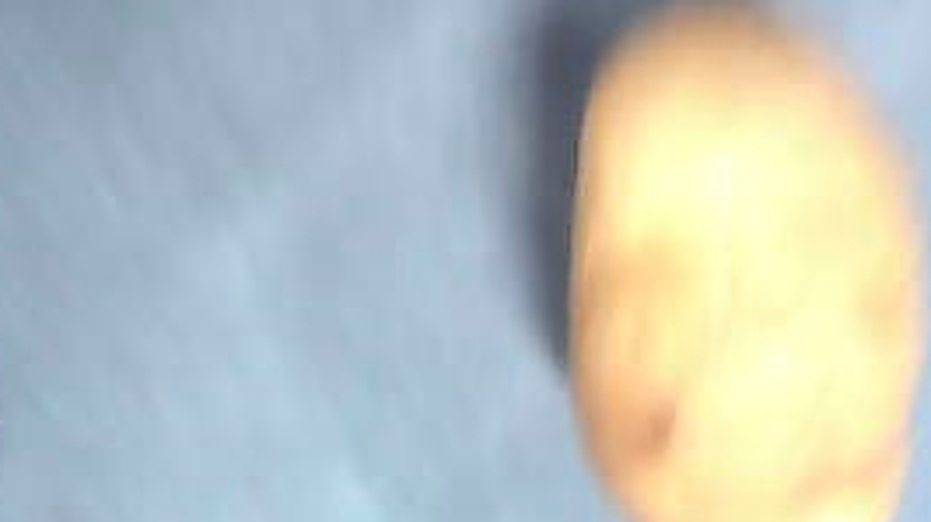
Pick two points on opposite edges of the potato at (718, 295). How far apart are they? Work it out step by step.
Real span ≈ 5.7 cm
Opposite edges: (572, 288), (922, 305)
Span in pixels = sqrt((922 - 572)^2 + (305 - 288)^2) = 350 px
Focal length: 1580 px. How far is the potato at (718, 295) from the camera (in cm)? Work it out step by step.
Distance = focal length * real span / span in pixels = 1580 * 5.7 / 350 = 25.7 cm
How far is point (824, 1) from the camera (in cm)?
29.8
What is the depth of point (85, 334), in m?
0.290
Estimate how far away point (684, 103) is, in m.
0.244
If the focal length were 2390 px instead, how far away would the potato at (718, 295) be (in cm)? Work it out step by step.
Distance = focal length * real span / span in pixels = 2390 * 5.7 / 350 = 38.9 cm
